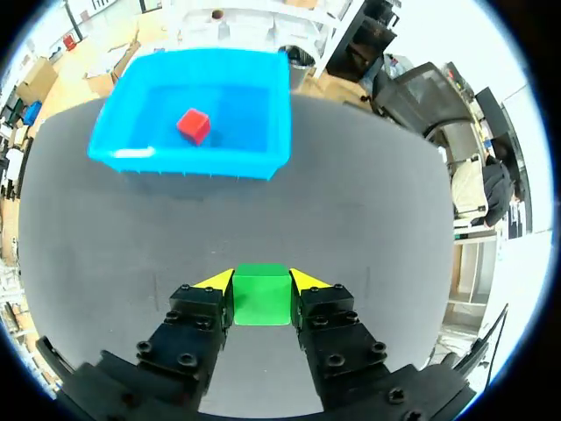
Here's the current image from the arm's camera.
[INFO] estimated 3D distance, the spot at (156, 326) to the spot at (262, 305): 0.19m
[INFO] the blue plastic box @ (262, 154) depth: 0.16m
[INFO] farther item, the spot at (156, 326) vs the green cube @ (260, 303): the spot at (156, 326)
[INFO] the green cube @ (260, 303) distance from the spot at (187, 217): 0.15m
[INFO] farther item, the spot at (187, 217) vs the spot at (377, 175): the spot at (377, 175)
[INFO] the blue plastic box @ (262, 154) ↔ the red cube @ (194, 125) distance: 0.10m
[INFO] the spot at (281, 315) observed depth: 0.10m
